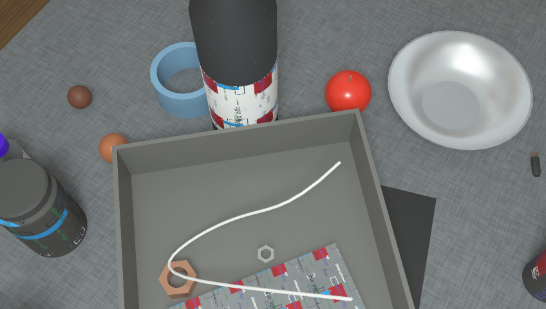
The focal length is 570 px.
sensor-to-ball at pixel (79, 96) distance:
76.5 centimetres
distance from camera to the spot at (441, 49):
79.6 centimetres
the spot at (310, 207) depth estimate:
71.5 centimetres
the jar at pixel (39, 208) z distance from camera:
59.0 centimetres
